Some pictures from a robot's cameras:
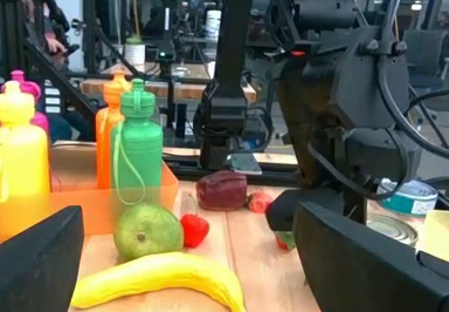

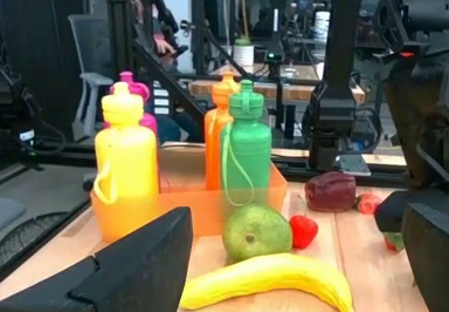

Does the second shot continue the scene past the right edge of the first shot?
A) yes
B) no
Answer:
B)
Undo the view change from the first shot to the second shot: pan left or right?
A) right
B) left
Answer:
A)
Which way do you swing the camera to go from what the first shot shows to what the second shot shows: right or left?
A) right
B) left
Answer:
B)
